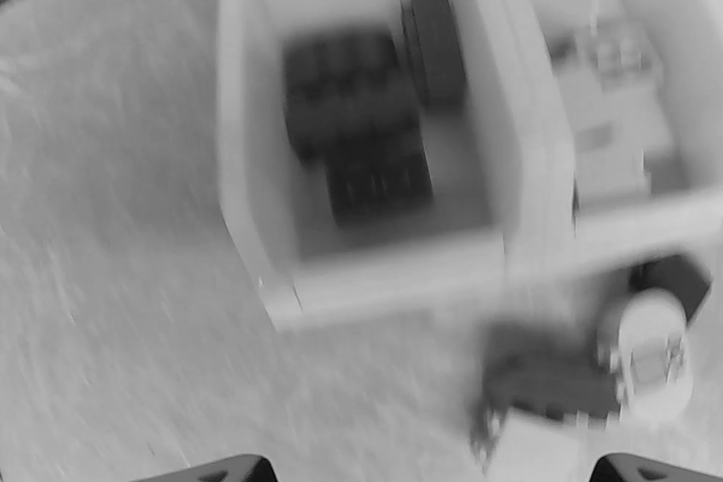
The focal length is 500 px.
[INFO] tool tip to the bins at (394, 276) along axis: 11.2 cm.
